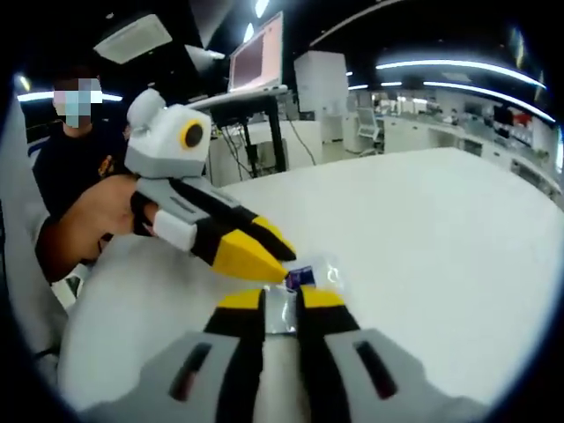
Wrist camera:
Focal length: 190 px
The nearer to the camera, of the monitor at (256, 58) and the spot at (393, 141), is the monitor at (256, 58).
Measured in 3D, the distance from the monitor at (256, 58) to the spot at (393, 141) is 2.518 m.
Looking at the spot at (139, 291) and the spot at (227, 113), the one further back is the spot at (227, 113).
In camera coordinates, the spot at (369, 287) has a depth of 0.116 m.
